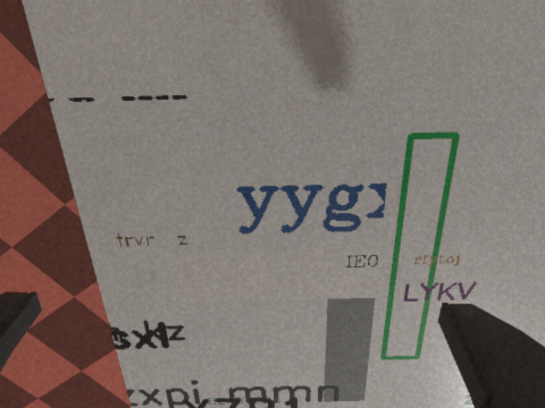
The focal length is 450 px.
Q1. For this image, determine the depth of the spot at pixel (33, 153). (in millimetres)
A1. 121 millimetres

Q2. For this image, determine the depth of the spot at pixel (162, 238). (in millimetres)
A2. 134 millimetres

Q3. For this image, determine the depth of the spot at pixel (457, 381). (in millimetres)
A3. 163 millimetres

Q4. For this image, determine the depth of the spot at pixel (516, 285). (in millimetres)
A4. 142 millimetres

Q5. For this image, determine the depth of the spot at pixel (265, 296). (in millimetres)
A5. 144 millimetres

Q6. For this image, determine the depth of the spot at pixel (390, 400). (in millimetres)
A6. 168 millimetres

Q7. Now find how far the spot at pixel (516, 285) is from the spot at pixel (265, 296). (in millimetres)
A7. 80 millimetres

